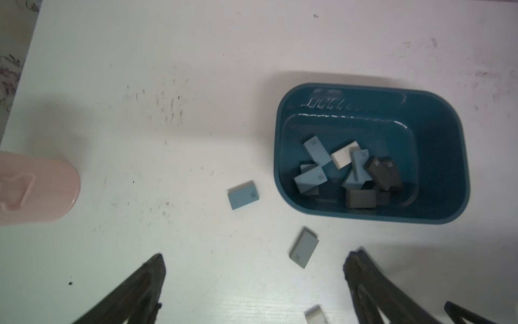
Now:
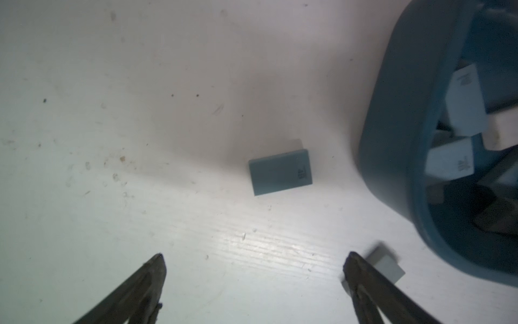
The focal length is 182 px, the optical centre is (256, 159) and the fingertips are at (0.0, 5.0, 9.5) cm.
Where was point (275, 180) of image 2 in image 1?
[241, 200]
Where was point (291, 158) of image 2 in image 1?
[246, 188]
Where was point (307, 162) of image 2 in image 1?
[255, 188]
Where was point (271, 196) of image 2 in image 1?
[241, 209]
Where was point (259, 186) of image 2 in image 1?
[234, 205]
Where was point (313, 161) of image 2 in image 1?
[258, 188]
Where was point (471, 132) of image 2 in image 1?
[325, 163]
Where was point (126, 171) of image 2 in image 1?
[169, 209]
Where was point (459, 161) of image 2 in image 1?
[318, 175]
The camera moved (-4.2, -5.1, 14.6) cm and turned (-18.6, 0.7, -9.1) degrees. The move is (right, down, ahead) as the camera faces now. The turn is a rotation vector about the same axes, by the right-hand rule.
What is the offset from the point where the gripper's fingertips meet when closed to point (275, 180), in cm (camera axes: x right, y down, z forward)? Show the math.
Match in image 1: (241, 200)
Lens distortion: small
With the camera's turn undone = (241, 200) rotated by (18.6, -0.7, 9.1) degrees = (237, 137)
Shift in y = 137 - 180 = -43 px
Pixels from centre = 137 - 159 = -22 px
Depth = (focal length * move down - pixels from centre * move ahead) / shift = (182 * (-5.1) - (-22) * 14.6) / (-43) = (-928.2 - (-321.2)) / (-43) = -607 / (-43) = 14.1 cm
Right of the camera = (x - centre x) * depth / focal length = (275 - 256) * 14.1 / 182 = 1.5 cm
Down from the camera = (y - centre y) * depth / focal length = (180 - 159) * 14.1 / 182 = 1.6 cm
Offset = (right, down, depth) - fingertips = (1.5, 1.6, 14.1) - (0.0, 5.0, 9.5) = (1.5, -3.4, 4.6) cm
Is that point where the fingertips would close? no
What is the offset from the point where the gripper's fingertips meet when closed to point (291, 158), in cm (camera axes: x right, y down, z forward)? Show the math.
Match in image 1: (246, 188)
Lens distortion: small
With the camera's turn undone = (246, 188) rotated by (18.6, -0.7, 9.1) degrees = (244, 126)
Shift in x = 244 - 291 = -47 px
Pixels from centre = 244 - 256 = -12 px
Depth = (focal length * move right - pixels from centre * move ahead) / shift = (182 * (-4.2) - (-12) * 14.6) / (-47) = (-764.4 - (-175.2)) / (-47) = -589.2 / (-47) = 12.5 cm
Right of the camera = (x - centre x) * depth / focal length = (291 - 256) * 12.5 / 182 = 2.4 cm
Down from the camera = (y - centre y) * depth / focal length = (158 - 159) * 12.5 / 182 = -0.1 cm
Offset = (right, down, depth) - fingertips = (2.4, -0.1, 12.5) - (0.0, 5.0, 9.5) = (2.4, -5.1, 3.0) cm
Is that point where the fingertips would close? no
